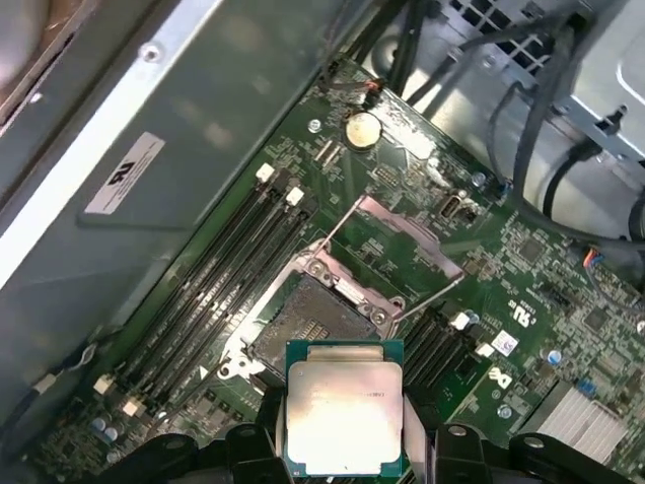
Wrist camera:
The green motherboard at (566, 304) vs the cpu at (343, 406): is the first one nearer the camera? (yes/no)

no

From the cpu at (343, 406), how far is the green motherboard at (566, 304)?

Approximately 16.0cm.

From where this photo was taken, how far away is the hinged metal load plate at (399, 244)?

About 23.9cm from the camera.

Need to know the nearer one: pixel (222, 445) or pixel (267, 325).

Should be pixel (222, 445).

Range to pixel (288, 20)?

Somewhere near 14.9cm.

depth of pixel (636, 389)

Estimated at 24.4cm.

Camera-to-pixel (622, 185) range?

Estimated at 25.7cm.

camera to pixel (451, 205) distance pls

Looks like 22.7cm.

